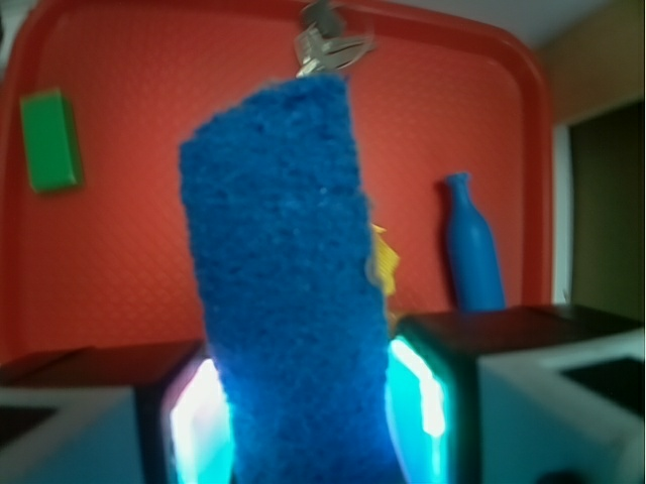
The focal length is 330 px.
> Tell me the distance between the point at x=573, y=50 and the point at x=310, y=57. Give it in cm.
20.9
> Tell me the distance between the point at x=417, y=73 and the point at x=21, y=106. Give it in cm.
28.4
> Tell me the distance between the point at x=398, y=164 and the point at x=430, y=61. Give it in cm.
9.0
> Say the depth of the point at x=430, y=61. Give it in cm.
25.5
